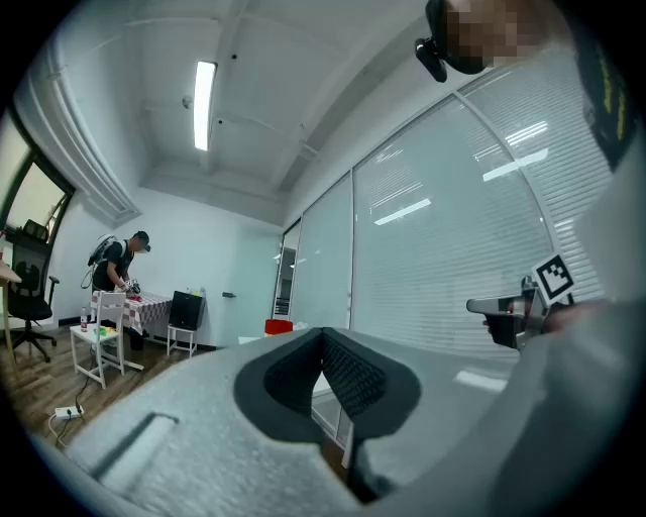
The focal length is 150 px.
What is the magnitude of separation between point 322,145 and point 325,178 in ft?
3.404

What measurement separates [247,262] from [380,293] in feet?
7.987

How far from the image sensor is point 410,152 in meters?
0.857

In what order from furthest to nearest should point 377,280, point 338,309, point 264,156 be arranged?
point 264,156 → point 338,309 → point 377,280

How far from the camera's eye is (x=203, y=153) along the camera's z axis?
1986 mm

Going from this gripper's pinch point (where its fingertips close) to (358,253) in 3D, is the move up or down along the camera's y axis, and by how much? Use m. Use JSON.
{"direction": "up", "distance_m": 0.062}

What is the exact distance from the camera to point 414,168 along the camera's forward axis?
0.820m

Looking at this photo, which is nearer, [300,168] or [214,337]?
[214,337]

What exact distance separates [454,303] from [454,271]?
0.466ft

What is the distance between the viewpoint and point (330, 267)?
1.368 metres

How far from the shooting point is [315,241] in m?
1.745

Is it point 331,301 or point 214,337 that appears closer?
point 331,301

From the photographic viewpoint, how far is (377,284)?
906mm

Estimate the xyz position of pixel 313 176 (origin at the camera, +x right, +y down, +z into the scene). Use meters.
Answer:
(-0.132, -1.318, 2.371)

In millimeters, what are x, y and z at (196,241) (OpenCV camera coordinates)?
(-2166, -231, 2205)

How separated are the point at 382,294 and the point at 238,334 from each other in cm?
254.0

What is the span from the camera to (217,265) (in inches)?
91.73

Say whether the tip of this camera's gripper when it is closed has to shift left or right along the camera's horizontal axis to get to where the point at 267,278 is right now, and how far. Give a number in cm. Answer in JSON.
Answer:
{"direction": "left", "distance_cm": 100.8}

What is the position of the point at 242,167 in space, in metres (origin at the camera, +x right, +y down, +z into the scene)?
(-1.666, -1.873, 2.763)

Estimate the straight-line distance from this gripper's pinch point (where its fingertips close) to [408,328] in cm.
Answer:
77.2

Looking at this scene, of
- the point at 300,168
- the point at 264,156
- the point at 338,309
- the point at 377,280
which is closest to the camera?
the point at 377,280

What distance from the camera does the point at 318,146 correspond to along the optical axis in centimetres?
243.1

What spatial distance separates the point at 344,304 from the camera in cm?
108.6

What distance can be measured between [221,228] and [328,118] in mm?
2613

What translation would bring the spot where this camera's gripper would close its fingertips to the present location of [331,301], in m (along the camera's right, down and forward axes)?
(0.077, 0.332, 1.125)

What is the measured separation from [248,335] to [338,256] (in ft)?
7.373
